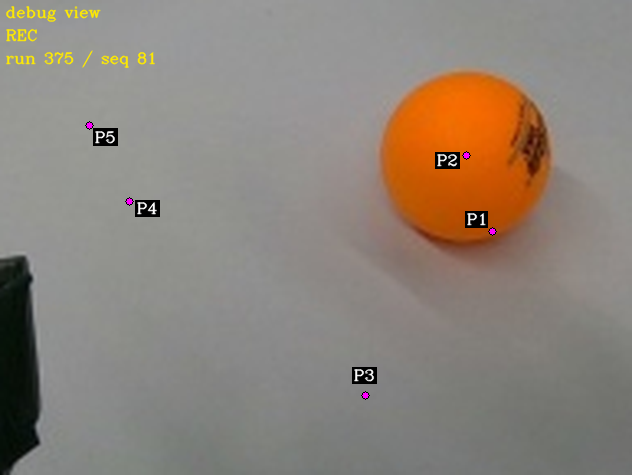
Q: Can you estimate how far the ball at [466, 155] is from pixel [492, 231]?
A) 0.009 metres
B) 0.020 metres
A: B
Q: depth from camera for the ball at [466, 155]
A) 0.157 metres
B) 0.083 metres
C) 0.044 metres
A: A
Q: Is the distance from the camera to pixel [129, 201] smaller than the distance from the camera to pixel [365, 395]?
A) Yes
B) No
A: B
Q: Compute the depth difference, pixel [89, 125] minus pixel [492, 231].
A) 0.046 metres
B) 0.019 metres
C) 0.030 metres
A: A
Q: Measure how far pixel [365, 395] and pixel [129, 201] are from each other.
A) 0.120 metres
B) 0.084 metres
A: B
